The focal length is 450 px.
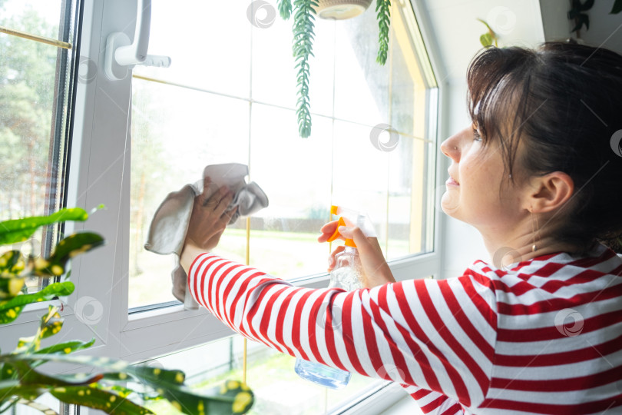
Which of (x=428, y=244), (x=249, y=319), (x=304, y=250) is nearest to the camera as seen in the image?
(x=249, y=319)

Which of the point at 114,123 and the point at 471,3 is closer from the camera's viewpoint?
the point at 114,123

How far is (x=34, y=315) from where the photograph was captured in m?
0.54

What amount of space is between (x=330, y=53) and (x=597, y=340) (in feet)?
2.75

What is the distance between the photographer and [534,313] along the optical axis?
1.62ft

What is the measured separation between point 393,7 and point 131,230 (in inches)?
42.7

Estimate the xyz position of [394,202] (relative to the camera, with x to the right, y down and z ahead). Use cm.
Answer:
(26, -2, 142)

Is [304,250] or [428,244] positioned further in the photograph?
[428,244]

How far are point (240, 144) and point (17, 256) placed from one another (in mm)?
561

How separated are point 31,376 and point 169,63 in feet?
1.54

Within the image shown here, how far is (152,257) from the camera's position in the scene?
715 millimetres

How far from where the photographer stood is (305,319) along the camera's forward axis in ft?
1.81

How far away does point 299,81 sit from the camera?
2.79 ft

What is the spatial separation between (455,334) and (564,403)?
5.4 inches

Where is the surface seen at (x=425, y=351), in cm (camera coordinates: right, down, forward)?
(13, 16, 51)

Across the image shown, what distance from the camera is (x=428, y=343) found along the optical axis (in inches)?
20.0

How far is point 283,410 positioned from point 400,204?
72 centimetres

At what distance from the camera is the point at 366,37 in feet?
4.04

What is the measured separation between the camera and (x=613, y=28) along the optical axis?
66.8 inches

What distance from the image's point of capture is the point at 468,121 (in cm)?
158

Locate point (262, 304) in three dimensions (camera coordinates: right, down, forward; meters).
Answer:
(-0.06, 0.12, 0.58)

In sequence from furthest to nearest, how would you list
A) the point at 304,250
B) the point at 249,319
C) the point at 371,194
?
the point at 371,194 > the point at 304,250 > the point at 249,319

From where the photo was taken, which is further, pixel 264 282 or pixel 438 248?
pixel 438 248
